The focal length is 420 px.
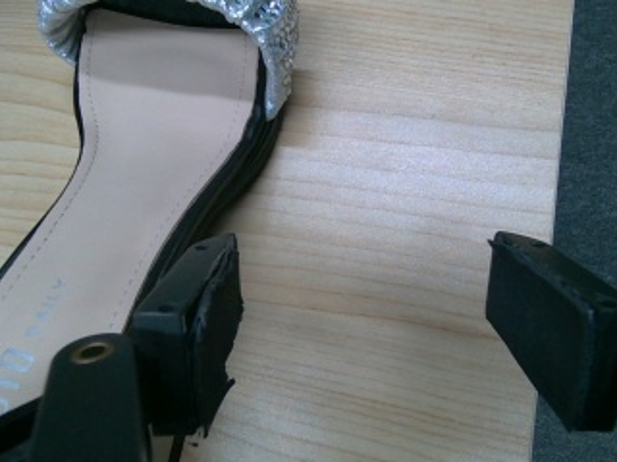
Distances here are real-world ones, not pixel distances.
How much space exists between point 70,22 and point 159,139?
6.0 centimetres

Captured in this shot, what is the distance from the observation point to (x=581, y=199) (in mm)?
702

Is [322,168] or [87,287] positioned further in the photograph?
[322,168]

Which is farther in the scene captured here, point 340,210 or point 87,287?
point 340,210

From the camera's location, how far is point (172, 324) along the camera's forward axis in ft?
0.220

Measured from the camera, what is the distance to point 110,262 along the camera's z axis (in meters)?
0.120

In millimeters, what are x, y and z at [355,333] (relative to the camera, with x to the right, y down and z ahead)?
(16, 34, 138)

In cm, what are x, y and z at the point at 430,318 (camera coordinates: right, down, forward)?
(4.0, 2.9, 13.5)

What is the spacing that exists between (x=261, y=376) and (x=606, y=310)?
0.105m

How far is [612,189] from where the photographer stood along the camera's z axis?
697 millimetres

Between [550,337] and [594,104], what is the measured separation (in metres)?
0.856

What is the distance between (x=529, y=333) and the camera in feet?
0.270

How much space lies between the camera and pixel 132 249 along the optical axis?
0.122 meters

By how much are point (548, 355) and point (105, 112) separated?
0.529 feet

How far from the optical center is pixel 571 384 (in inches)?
2.74

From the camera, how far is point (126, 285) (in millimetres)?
115

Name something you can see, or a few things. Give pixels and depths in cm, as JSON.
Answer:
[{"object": "sandal", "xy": [153, 145], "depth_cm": 14.7}]

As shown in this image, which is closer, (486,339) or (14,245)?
(486,339)
